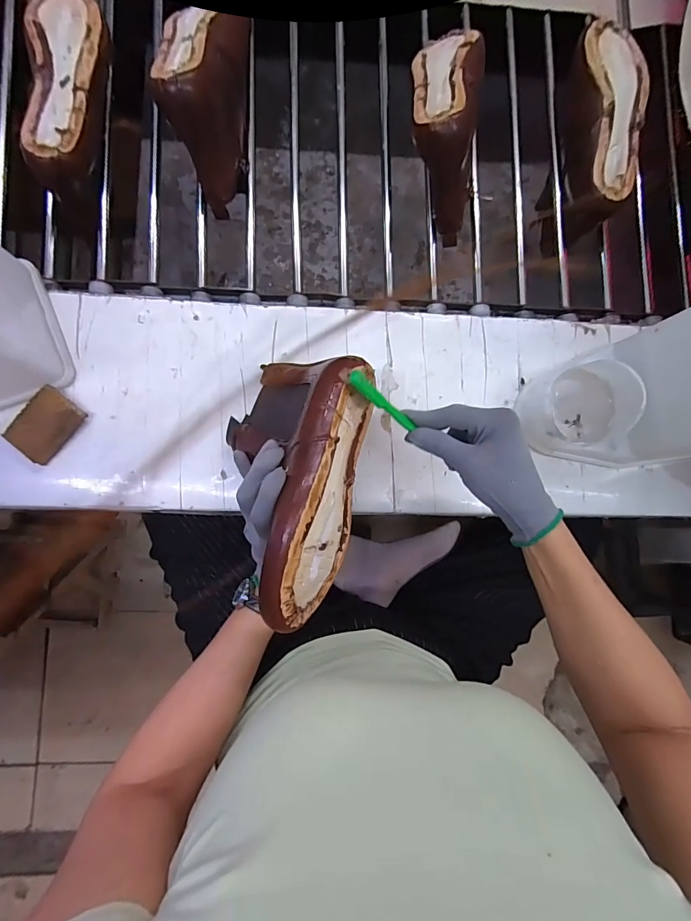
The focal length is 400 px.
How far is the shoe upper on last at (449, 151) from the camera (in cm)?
47.9
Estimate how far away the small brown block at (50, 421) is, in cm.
41.5
